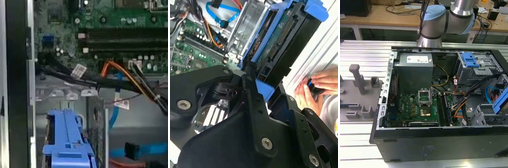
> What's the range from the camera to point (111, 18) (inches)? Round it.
Approx. 18 in
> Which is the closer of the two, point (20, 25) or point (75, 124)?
Point (75, 124)
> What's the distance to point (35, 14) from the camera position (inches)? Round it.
Approx. 17 in
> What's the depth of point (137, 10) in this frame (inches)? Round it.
Approx. 18 in
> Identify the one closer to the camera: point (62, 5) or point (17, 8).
Point (17, 8)
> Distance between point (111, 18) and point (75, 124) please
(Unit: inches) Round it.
Approx. 11 in
